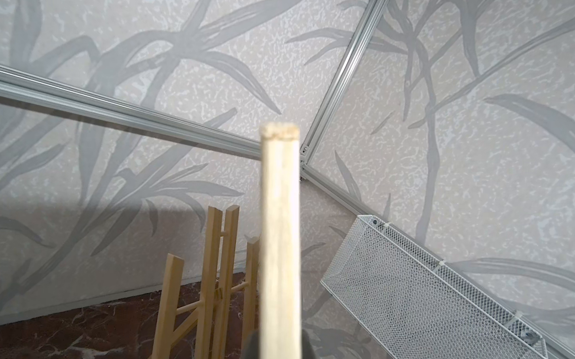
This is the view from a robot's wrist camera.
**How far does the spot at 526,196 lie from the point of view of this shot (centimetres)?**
50.7cm.

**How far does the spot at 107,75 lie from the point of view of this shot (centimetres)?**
40.9cm.

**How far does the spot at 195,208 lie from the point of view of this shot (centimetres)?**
64.8cm.

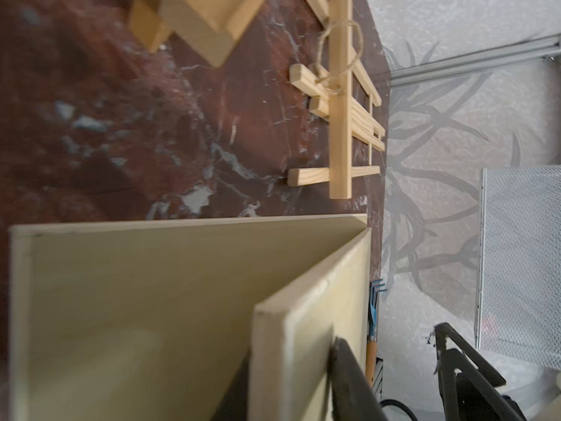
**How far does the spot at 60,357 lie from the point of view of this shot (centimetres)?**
10.8cm.

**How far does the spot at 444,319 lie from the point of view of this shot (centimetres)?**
60.0cm.

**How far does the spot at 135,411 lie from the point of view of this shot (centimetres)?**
13.1cm.

